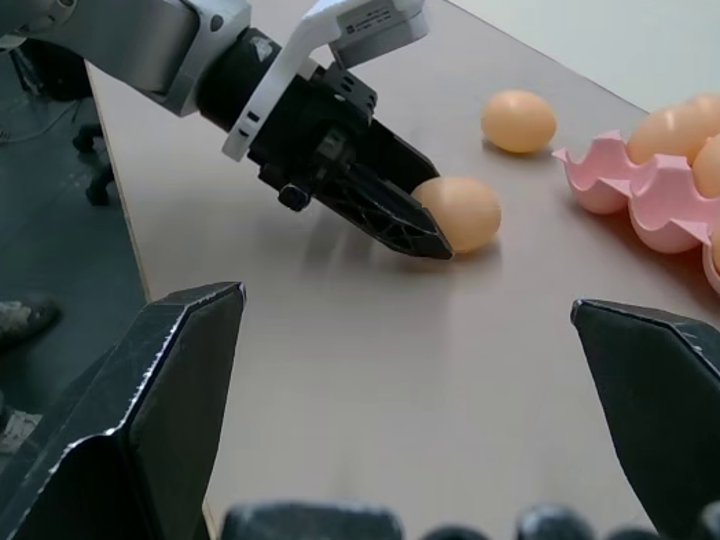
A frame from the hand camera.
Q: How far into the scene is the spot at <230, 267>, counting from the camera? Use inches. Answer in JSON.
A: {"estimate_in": 10.9}
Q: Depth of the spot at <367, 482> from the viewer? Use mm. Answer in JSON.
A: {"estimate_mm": 189}
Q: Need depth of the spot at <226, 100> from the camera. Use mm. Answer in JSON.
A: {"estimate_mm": 255}
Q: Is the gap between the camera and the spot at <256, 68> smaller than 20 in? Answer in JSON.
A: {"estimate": true}
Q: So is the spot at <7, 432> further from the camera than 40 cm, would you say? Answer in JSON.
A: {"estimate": true}
